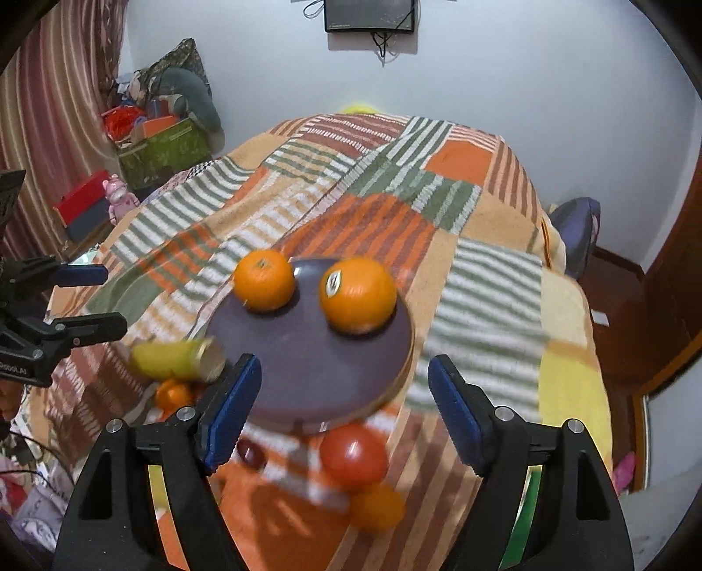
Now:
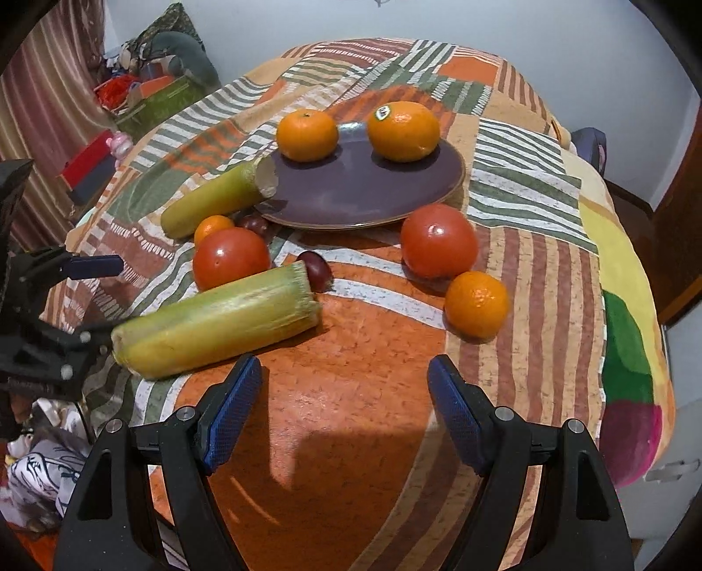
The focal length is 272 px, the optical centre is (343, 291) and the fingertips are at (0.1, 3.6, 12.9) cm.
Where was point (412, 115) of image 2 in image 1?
[366, 287]
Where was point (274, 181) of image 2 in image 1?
[221, 363]
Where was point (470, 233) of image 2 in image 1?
[383, 454]
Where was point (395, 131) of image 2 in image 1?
[344, 309]
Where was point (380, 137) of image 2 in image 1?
[330, 311]
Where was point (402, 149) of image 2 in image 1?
[352, 323]
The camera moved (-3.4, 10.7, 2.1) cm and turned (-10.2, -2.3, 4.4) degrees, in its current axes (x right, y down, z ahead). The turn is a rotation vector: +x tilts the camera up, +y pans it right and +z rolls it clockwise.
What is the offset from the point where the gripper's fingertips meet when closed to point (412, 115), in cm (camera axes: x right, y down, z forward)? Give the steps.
Match in image 1: (366, 287)
Lens distortion: too large to triangulate
Estimated depth ≈ 19.0 cm
Right of the camera ≈ 5.9 cm
Down from the camera ≈ -14.8 cm
Offset = (right, down, depth) - fingertips = (5.9, -14.8, 19.0) - (0.1, 3.6, 12.9) = (5.8, -18.4, 6.1) cm
Between the fingers? no
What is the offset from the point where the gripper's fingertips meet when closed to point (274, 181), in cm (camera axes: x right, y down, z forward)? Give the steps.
Match in image 1: (221, 363)
Lens distortion: too large to triangulate
Estimated depth ≈ 18.0 cm
Right of the camera ≈ -4.9 cm
Down from the camera ≈ -7.9 cm
Offset = (right, down, depth) - fingertips = (-4.9, -7.9, 18.0) - (0.1, 3.6, 12.9) = (-5.0, -11.5, 5.1) cm
Between the fingers? no
